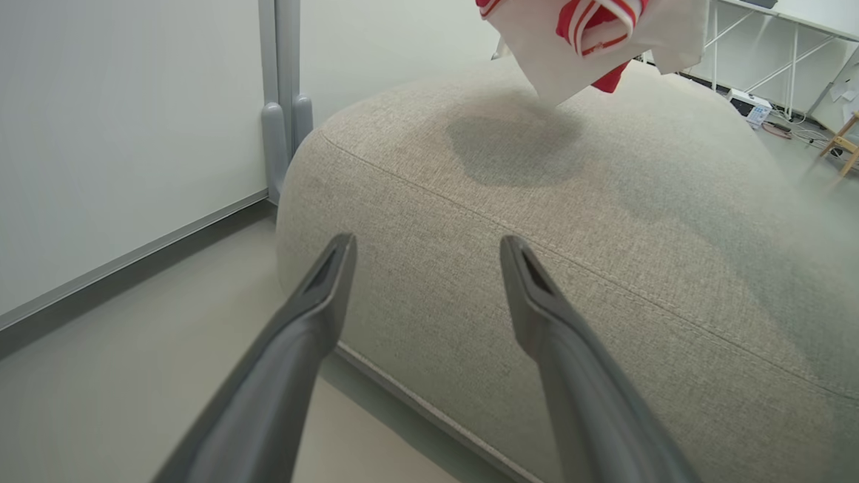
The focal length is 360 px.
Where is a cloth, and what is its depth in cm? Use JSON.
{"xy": [580, 21], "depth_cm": 24.1}
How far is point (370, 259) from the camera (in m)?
0.32
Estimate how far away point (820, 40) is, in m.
2.09
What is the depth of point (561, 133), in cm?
36.3
